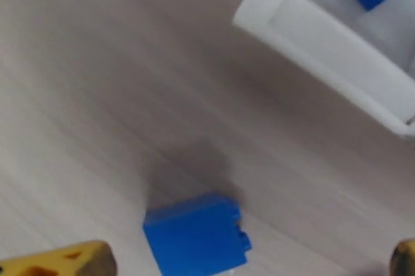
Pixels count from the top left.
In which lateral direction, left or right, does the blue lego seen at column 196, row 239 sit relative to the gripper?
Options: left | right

left

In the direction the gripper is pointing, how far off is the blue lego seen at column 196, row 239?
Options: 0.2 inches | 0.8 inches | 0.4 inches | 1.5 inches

1.5 inches

